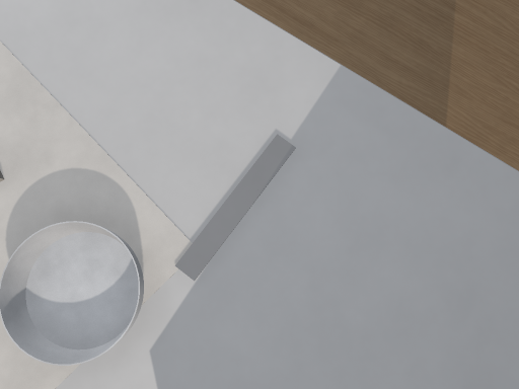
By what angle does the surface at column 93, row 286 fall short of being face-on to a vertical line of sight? Approximately 0 degrees
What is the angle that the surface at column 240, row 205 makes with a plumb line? Approximately 90 degrees
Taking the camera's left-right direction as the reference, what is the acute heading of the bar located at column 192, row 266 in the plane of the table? Approximately 53 degrees
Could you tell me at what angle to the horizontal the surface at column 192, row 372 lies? Approximately 0 degrees
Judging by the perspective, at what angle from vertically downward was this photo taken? Approximately 10 degrees
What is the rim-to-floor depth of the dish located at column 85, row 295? Approximately 0.035 metres
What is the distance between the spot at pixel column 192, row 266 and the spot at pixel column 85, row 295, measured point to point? Approximately 0.119 metres
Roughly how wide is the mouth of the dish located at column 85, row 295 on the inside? Approximately 0.139 metres
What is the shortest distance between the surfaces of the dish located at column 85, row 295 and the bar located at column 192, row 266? Approximately 0.035 metres
